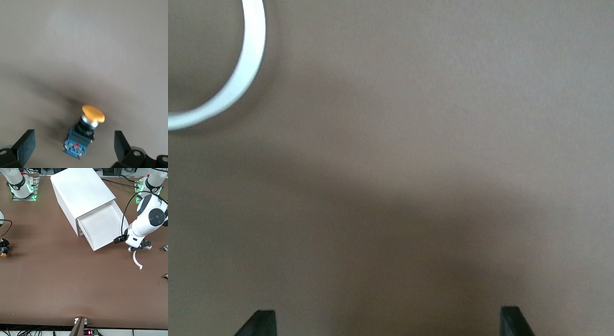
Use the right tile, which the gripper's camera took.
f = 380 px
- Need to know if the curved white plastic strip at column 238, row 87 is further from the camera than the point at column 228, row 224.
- No
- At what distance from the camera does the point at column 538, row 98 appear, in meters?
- Approximately 0.311m
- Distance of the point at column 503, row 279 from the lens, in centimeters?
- Approximately 36.3cm
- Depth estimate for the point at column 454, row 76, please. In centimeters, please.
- Approximately 30.3cm
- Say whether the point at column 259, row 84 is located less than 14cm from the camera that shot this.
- No
